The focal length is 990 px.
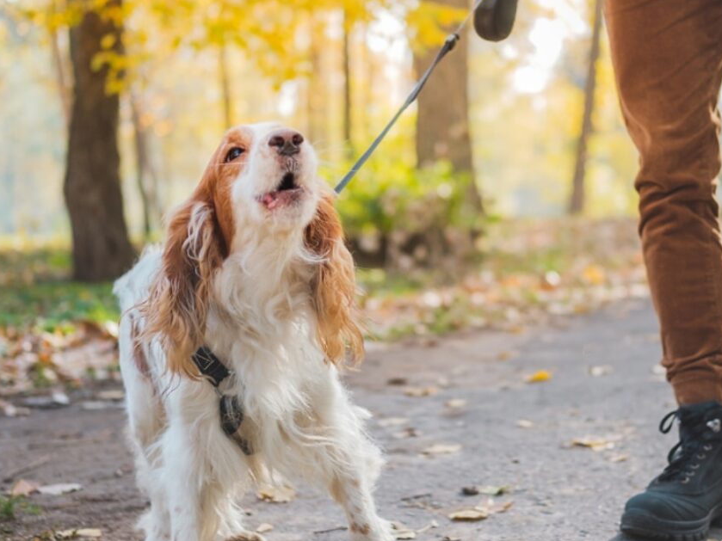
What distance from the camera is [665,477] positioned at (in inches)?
112

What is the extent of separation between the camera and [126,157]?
48415 mm

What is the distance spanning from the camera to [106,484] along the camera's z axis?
12.5ft

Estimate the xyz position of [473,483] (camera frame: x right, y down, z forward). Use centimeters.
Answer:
(41, 77, 357)

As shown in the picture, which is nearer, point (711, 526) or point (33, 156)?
point (711, 526)

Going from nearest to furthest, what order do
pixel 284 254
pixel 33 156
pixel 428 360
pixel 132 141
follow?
1. pixel 284 254
2. pixel 428 360
3. pixel 132 141
4. pixel 33 156

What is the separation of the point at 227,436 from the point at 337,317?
444mm

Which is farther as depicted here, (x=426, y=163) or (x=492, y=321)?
(x=426, y=163)

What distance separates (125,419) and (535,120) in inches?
1925

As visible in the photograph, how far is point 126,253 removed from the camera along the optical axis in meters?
11.1

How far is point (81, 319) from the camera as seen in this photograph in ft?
24.3

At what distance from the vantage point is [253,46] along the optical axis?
467 inches

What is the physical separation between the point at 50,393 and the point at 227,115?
57.8ft

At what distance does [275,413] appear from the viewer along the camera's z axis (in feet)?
8.87

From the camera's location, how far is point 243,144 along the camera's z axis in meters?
2.70

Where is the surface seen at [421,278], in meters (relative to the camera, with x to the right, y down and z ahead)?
(0.65, 0.08, 10.66)

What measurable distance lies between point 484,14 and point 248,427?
157 cm

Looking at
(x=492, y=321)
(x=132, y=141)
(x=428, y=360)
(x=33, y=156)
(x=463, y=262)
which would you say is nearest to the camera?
(x=428, y=360)

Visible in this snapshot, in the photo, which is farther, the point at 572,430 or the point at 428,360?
the point at 428,360

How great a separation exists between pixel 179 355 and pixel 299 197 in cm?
52

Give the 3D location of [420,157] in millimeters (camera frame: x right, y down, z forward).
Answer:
(785, -1490, 13081)

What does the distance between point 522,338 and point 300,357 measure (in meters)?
4.67

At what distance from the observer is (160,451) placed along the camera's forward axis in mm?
3029
